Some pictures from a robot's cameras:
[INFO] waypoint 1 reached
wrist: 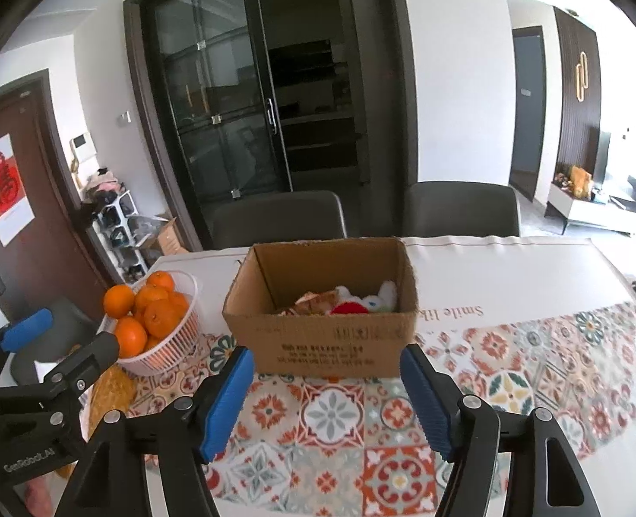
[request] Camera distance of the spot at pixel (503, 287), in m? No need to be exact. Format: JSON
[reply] {"value_m": 0.46}
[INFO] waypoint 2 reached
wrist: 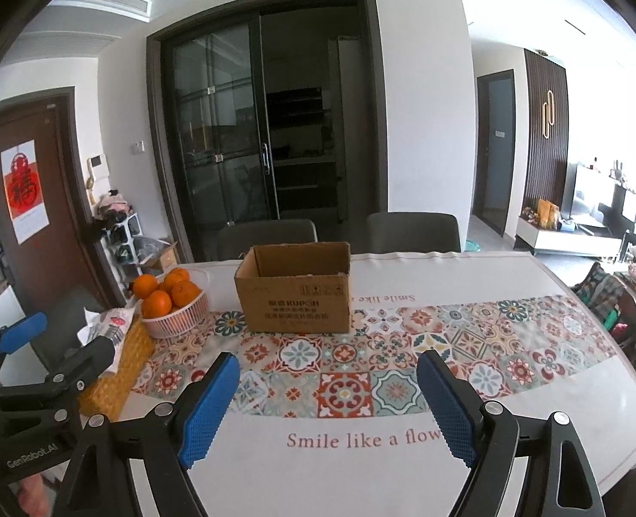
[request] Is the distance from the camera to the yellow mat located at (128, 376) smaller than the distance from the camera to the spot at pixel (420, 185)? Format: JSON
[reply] {"value": true}
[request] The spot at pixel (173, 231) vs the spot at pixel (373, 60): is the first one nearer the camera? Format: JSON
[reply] {"value": false}
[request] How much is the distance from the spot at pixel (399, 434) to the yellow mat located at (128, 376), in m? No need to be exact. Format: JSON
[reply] {"value_m": 0.55}
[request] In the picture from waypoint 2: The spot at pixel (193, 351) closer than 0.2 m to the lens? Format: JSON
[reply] {"value": false}
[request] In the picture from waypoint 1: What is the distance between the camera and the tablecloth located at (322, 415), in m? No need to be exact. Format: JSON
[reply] {"value_m": 0.32}
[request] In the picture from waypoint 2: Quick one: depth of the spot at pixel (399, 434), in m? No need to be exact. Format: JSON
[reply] {"value_m": 0.33}
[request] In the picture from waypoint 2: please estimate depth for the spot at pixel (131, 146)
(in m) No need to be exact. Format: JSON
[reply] {"value_m": 1.49}
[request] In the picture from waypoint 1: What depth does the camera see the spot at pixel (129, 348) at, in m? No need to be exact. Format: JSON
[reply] {"value_m": 0.34}
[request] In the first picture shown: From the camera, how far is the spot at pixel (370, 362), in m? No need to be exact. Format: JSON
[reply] {"value_m": 0.33}
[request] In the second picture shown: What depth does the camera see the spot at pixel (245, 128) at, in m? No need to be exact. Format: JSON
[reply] {"value_m": 1.55}
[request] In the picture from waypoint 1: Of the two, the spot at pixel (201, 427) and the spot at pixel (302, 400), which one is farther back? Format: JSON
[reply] {"value": "spot at pixel (302, 400)"}
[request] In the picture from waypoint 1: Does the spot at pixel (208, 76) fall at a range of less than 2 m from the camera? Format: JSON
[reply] {"value": true}
